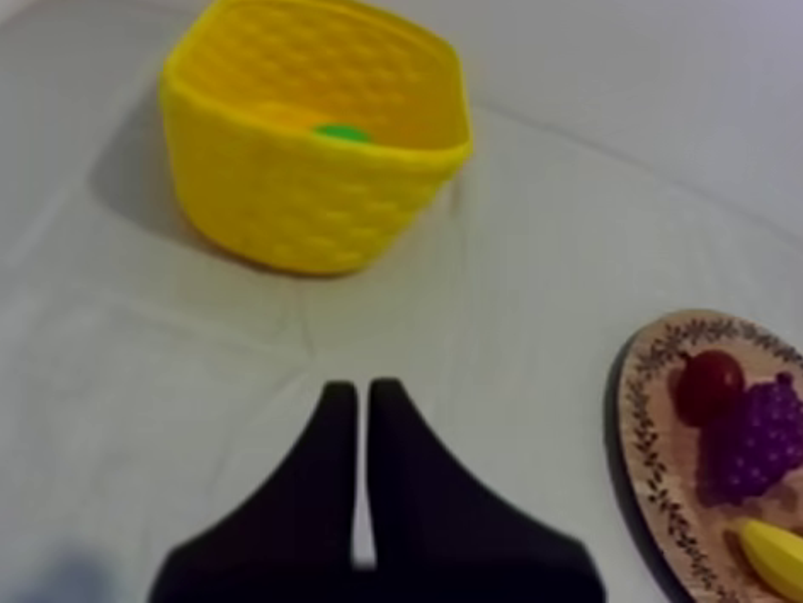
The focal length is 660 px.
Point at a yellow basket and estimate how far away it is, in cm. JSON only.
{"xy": [296, 58], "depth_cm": 53.3}
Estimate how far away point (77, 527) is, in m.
0.278
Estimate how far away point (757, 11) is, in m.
0.553
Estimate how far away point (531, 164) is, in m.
0.628
